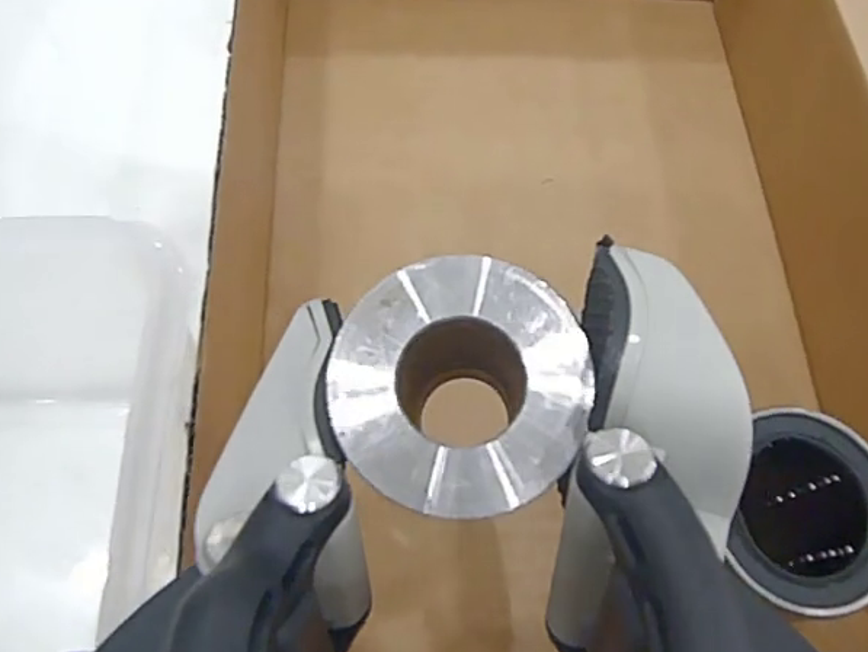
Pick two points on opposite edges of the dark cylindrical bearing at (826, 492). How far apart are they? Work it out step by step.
Actual size ≈ 5.0 cm
Edge pixels: (800, 613), (841, 424)
Apparent size = √((841 - 800)² + (613 - 424)²) = 193 px
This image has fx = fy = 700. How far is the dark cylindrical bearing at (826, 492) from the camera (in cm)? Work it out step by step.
Distance = focal length × actual size / apparent size = 700 × 5.0 / 193 = 18.1 cm
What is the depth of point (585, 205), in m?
0.282
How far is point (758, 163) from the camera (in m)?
0.298
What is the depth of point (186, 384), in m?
0.154
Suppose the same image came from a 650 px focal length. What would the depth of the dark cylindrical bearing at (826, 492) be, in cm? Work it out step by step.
Distance = focal length × actual size / apparent size = 650 × 5.0 / 193 = 16.8 cm
